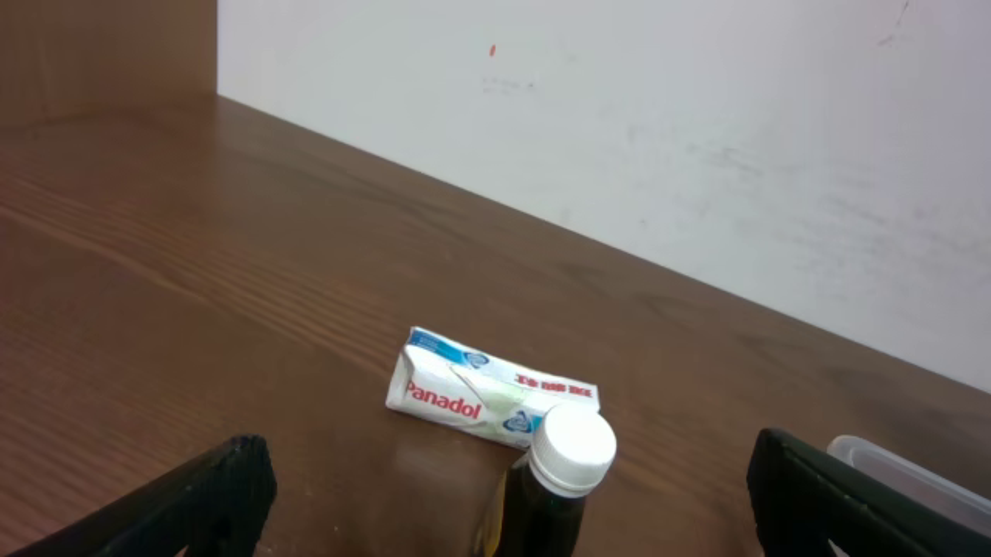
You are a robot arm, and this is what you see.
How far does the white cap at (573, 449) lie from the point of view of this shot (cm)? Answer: 18.2 cm
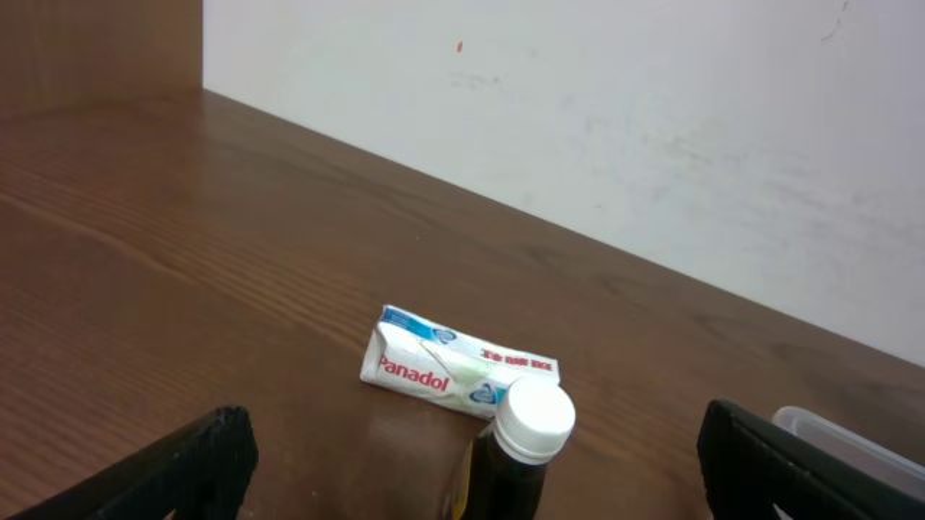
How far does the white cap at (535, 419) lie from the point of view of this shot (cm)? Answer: 18.3 cm
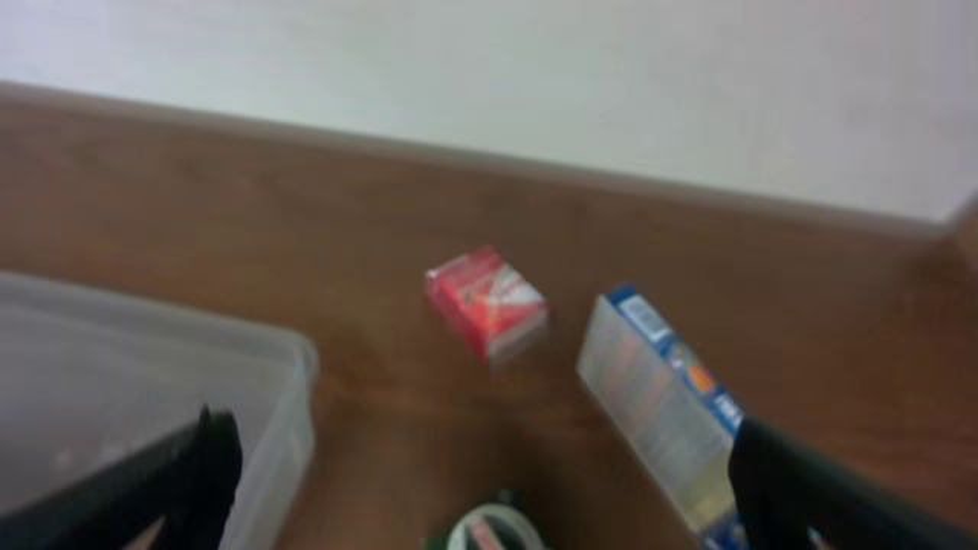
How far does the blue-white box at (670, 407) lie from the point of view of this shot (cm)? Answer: 30.3 cm
